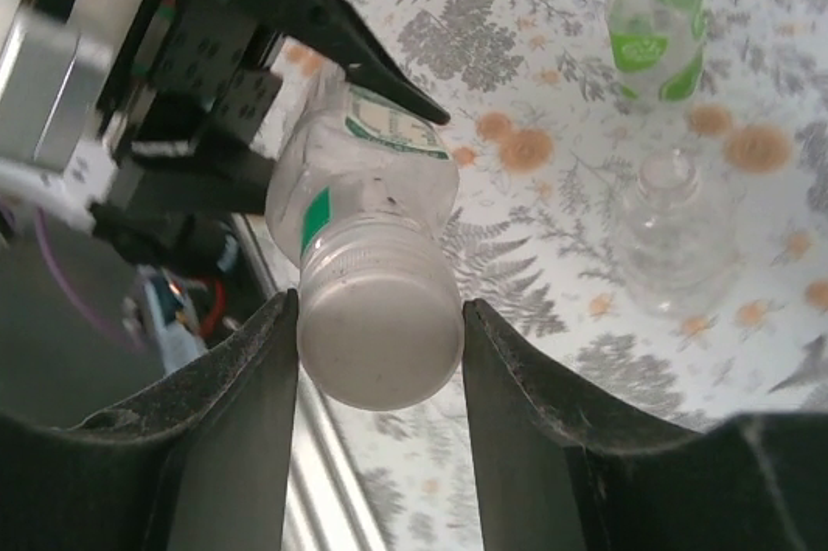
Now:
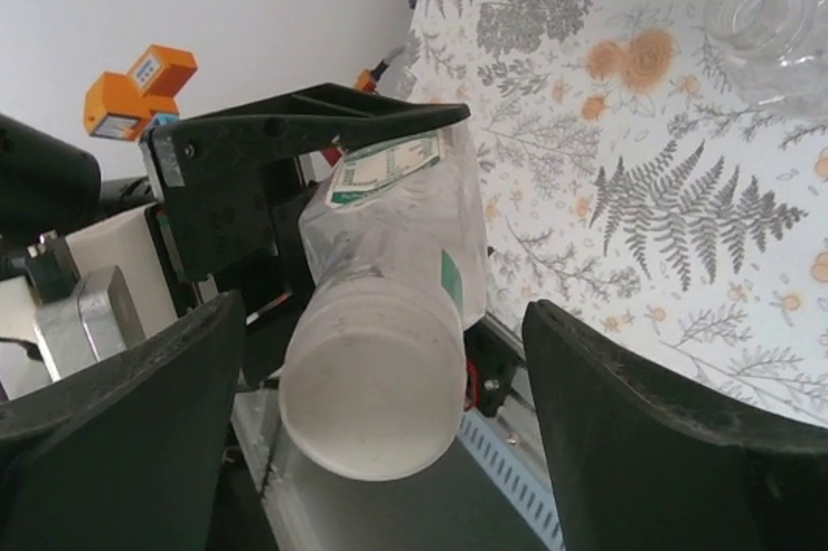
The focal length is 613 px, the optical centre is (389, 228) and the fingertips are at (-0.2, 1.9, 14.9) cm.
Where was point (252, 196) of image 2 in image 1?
[237, 47]
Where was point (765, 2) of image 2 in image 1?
[685, 180]
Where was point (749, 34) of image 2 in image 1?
[658, 193]
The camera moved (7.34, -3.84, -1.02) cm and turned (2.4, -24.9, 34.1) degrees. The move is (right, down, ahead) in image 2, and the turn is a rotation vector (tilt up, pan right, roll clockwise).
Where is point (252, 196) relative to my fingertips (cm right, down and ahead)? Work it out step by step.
In image 1: (237, 47)
Lens distortion: small
Without the rotation = (237, 47) rotated by (-2.4, 24.9, -34.1) degrees = (428, 115)
Shift in x = 428 - 252 = 176 px
Pixels from centre = 428 - 389 = 39 px
Depth = (focal length × move right - pixels from centre × move ahead) / shift = (613 × 7.34 - 39 × (-1.02)) / 176 = (4499.42 - (-39.78)) / 176 = 4539.2 / 176 = 25.8 cm
Right of the camera = (x - centre x) × depth / focal length = (252 - 389) × 25.8 / 613 = -5.8 cm
Down from the camera = (y - centre y) × depth / focal length = (196 - 228) × 25.8 / 613 = -1.3 cm
From the fingertips = (right, down, depth) - fingertips = (-5.8, -1.3, 25.8) - (-0.2, 1.9, 14.9) = (-5.6, -3.2, 10.9) cm
Between the fingers? no
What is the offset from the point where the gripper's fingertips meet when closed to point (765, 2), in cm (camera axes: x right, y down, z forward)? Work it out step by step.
In image 1: (685, 180)
Lens distortion: small
Without the rotation = (685, 180) rotated by (-2.4, 24.9, -34.1) degrees = (992, -119)
Shift in x = 992 - 765 = 227 px
Pixels from centre = 992 - 389 = 603 px
Depth = (focal length × move right - pixels from centre × move ahead) / shift = (613 × 7.34 - 603 × (-1.02)) / 227 = (4499.42 - (-615.06)) / 227 = 5114.48 / 227 = 22.5 cm
Right of the camera ≈ 13.9 cm
Down from the camera ≈ -8.5 cm
From the fingertips = (right, down, depth) - fingertips = (13.9, -8.5, 22.5) - (-0.2, 1.9, 14.9) = (14.1, -10.4, 7.6) cm
Between the fingers? no
